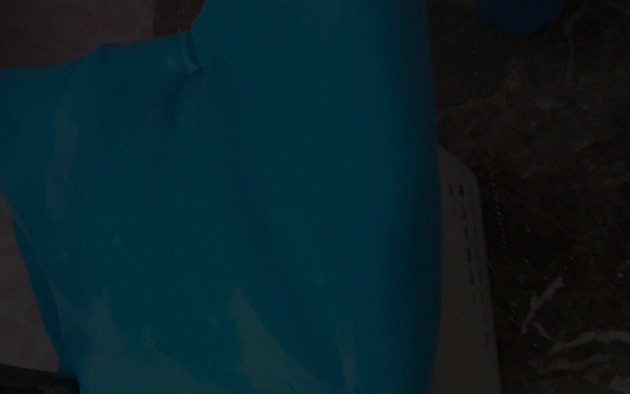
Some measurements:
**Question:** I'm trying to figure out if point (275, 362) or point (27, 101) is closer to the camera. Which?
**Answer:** Point (275, 362)

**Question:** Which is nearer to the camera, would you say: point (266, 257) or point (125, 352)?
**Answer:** Point (266, 257)

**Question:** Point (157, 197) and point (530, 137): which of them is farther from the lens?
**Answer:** Point (530, 137)

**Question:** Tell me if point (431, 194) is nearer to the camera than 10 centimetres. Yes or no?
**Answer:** Yes

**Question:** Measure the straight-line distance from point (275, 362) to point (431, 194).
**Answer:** 6.9 centimetres

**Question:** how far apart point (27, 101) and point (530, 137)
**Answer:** 23.8 centimetres

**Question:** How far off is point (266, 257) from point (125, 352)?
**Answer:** 10.5 centimetres

